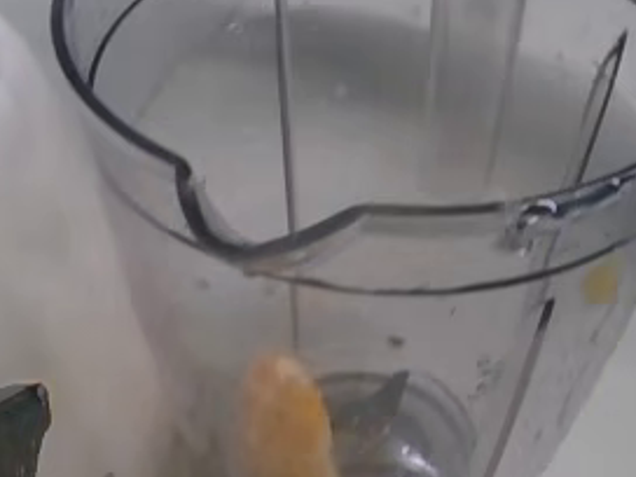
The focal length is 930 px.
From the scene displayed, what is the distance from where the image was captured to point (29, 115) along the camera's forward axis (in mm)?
215

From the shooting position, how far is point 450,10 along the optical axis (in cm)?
23.0

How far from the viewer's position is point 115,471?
27.0 cm

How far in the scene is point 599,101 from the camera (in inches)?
8.09

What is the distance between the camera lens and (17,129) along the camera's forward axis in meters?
0.212
